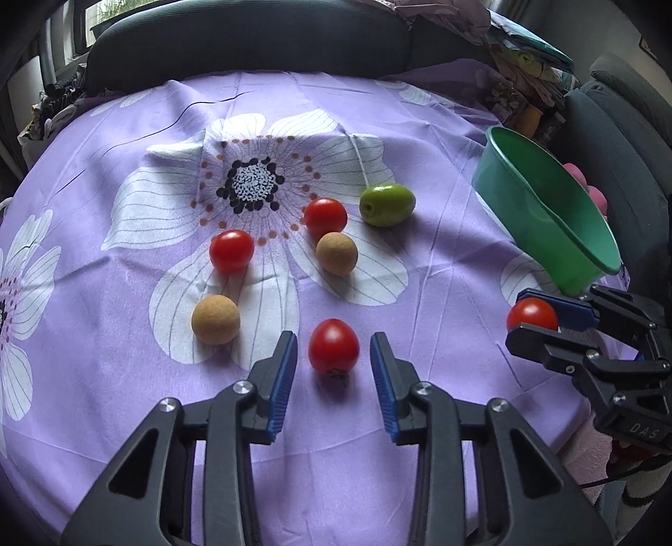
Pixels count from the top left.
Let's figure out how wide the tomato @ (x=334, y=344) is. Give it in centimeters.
2.3 centimeters
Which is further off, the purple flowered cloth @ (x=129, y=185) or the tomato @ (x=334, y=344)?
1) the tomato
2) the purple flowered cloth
2
